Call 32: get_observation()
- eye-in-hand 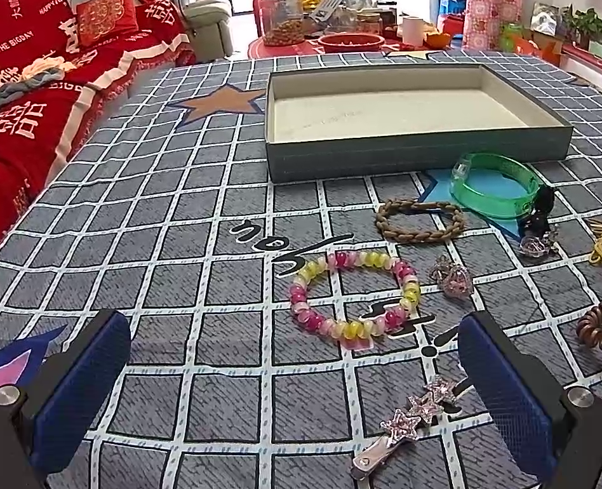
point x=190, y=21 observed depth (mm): 2222
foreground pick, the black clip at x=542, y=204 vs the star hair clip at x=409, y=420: star hair clip
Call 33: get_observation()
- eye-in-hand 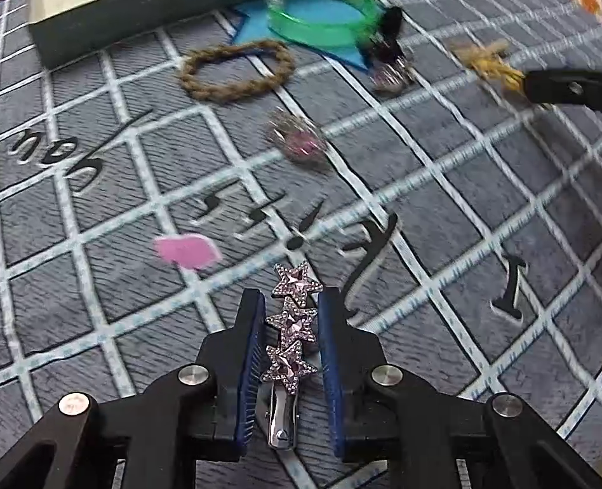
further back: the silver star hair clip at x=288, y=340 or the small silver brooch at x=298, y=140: small silver brooch
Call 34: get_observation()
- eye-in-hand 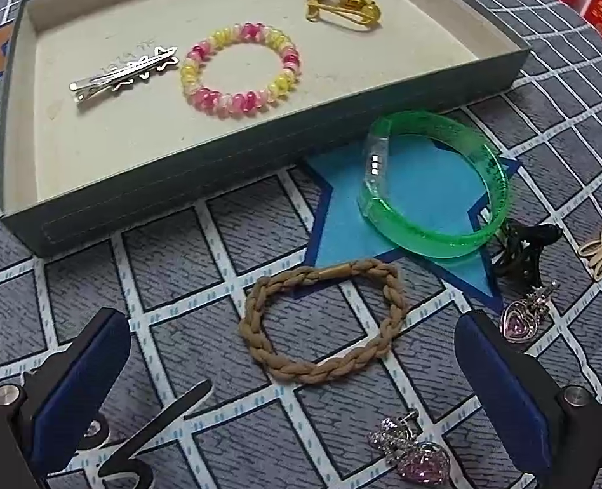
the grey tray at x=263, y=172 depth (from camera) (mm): 170
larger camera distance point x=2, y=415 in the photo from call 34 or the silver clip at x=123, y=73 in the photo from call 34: silver clip at x=123, y=73 in the photo from call 34
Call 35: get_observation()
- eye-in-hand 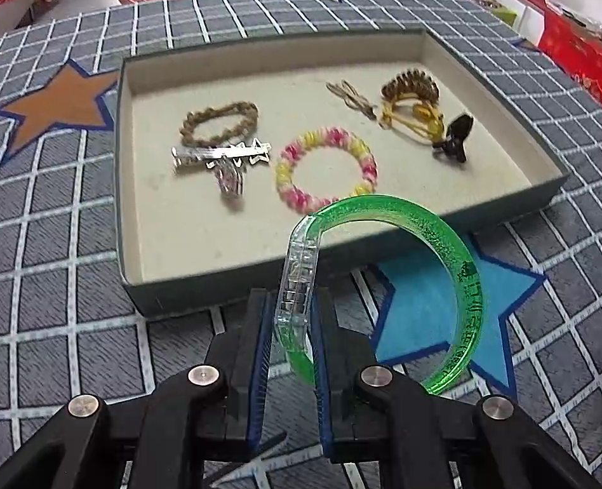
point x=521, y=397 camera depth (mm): 176
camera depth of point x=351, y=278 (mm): 212
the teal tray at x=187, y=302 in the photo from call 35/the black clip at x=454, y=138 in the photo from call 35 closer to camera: teal tray
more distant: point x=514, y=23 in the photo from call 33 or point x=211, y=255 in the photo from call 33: point x=514, y=23 in the photo from call 33
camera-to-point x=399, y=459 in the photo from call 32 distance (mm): 143
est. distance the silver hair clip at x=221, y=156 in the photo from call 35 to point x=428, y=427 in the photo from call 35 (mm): 215
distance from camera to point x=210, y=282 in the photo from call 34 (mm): 148
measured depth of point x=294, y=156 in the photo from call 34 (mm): 170
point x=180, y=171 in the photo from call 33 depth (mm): 162
